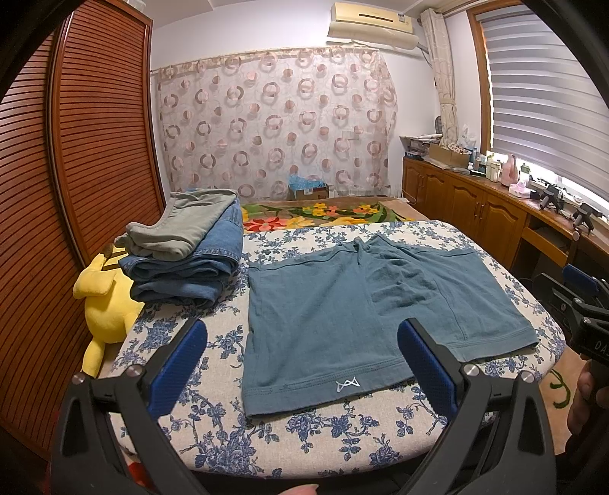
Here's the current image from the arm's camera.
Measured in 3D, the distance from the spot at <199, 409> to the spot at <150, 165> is 1.30 m.
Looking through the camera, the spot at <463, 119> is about 1.52 m away.
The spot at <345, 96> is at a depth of 1.78 m.
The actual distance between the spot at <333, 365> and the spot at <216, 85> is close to 2.29 m.
